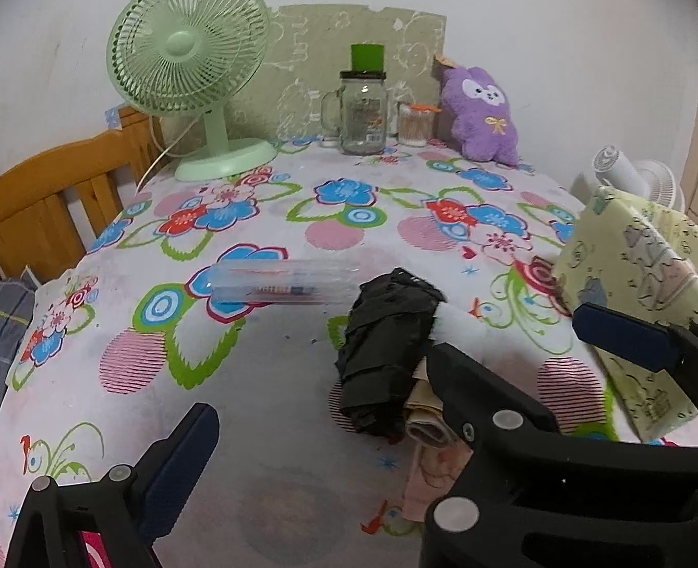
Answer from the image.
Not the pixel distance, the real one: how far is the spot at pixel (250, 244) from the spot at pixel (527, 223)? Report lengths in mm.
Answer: 298 millimetres
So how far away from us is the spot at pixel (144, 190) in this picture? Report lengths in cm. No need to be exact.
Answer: 42 centimetres
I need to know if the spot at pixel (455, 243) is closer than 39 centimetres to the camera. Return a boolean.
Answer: true
